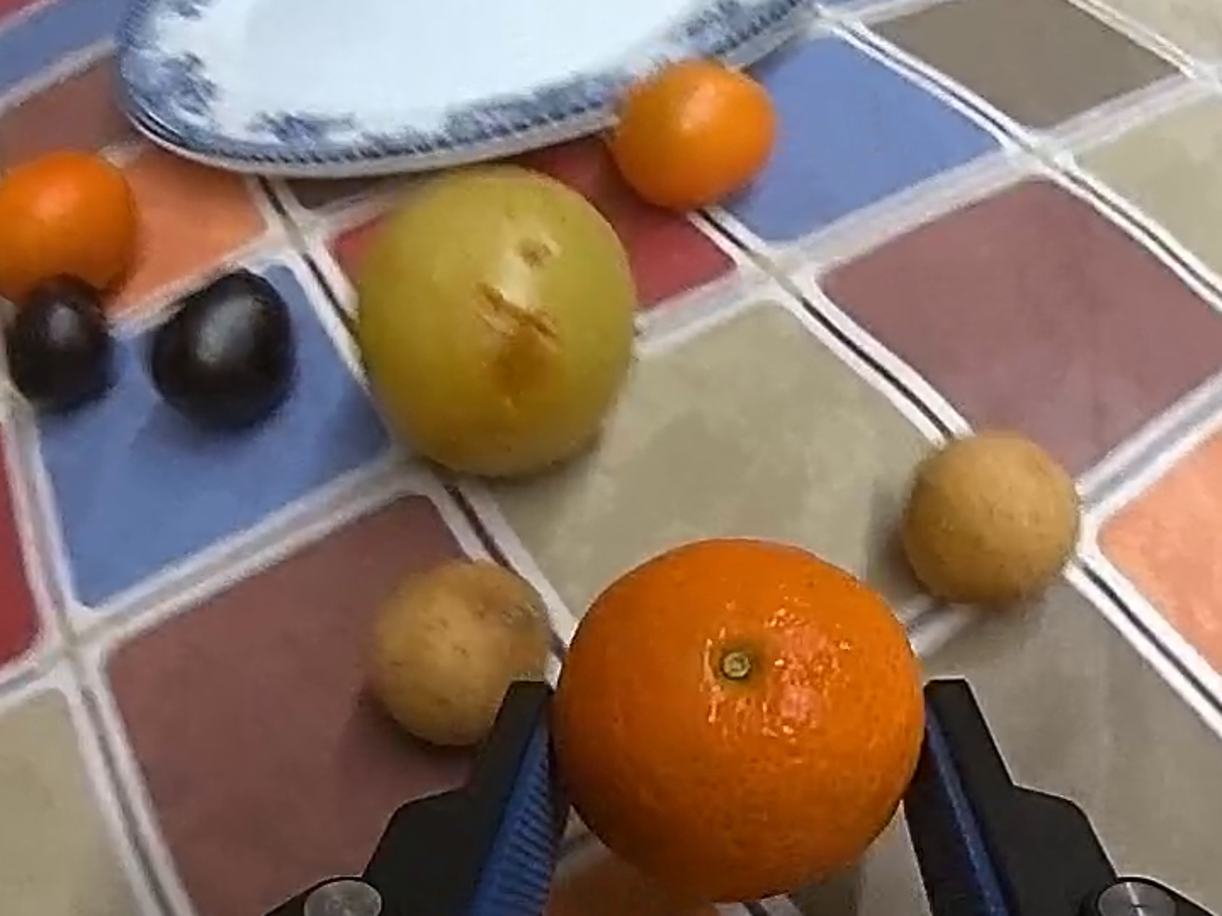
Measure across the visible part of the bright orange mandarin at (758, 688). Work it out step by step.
Real span ≈ 3.9 cm
Opposite edges: (633, 867), (843, 568)
Span in pixels = √((843 - 633)² + (867 - 568)²) = 365 px
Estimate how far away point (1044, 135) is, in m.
0.243
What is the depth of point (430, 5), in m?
0.282
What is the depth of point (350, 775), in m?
0.147
